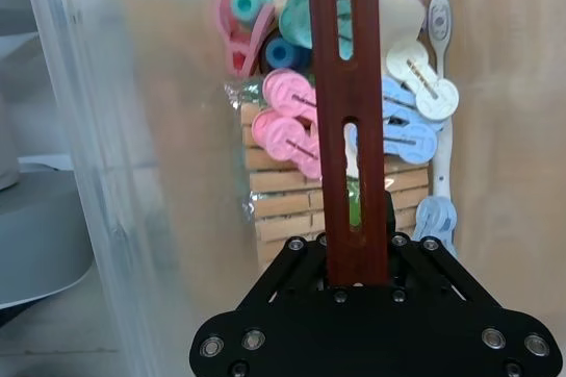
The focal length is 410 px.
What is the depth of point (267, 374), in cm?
10.2
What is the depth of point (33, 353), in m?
0.93
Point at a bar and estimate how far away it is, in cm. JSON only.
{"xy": [343, 95], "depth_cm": 12.7}
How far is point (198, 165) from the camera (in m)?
0.31
